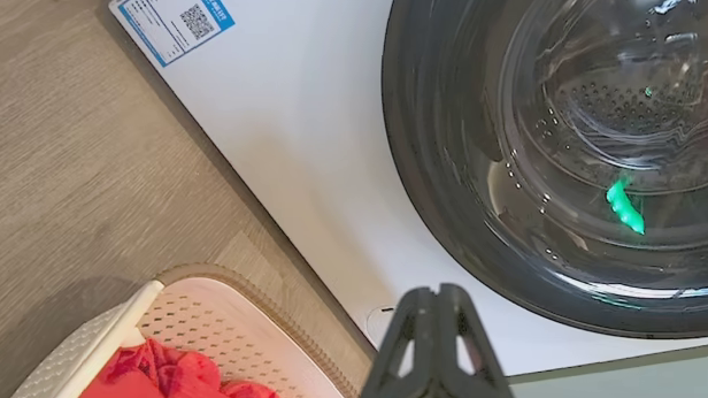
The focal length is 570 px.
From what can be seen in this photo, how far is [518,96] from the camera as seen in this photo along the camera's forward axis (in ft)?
1.644

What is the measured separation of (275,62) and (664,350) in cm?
53.1

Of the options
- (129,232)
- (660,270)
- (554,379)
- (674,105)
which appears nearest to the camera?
(674,105)

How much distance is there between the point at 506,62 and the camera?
483 mm

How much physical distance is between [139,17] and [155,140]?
123 millimetres

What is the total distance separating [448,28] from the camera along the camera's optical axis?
0.460 metres

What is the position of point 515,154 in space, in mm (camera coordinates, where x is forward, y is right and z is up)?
(521, 152, 42)

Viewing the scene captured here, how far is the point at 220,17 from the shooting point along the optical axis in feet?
1.858

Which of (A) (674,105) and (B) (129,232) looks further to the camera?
(B) (129,232)

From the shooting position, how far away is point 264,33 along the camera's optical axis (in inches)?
21.90

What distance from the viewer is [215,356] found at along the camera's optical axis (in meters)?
0.524

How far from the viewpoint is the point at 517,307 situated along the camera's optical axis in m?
0.632

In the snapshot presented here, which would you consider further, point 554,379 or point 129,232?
point 554,379

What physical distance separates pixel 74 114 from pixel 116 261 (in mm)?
145

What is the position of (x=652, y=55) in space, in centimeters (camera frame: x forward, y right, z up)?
(44.6, 24.9, 12.2)

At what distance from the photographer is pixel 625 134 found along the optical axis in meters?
0.492

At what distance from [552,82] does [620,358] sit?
35.8 centimetres

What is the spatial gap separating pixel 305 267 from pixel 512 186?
0.329 m

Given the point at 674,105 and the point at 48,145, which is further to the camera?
the point at 48,145

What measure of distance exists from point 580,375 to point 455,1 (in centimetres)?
50.4

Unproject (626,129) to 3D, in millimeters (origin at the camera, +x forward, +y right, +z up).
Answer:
(489, 249, 65)

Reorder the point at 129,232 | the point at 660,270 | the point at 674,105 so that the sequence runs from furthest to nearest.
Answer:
the point at 129,232, the point at 660,270, the point at 674,105

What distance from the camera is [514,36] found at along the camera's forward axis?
1.535ft
